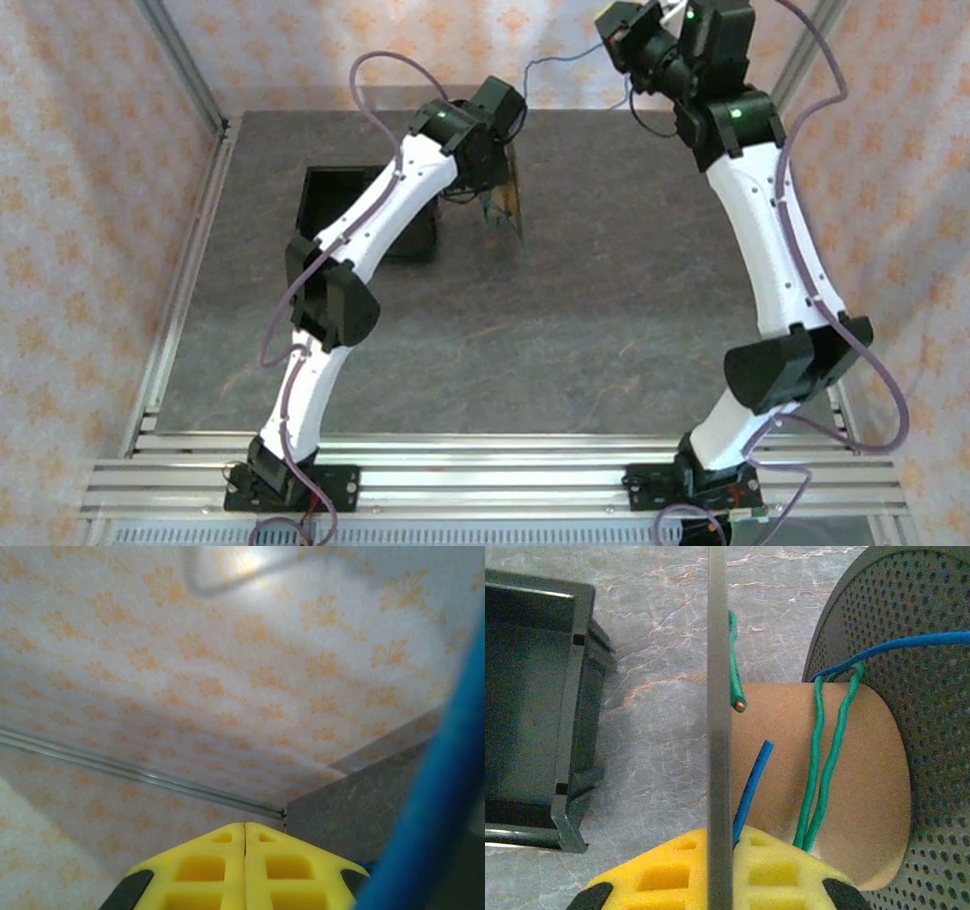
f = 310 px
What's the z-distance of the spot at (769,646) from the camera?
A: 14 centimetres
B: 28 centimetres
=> B
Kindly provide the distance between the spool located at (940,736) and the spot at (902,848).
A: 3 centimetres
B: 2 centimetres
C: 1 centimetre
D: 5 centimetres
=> D
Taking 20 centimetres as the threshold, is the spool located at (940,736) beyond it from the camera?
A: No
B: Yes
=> A
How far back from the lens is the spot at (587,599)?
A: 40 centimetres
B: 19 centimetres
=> B
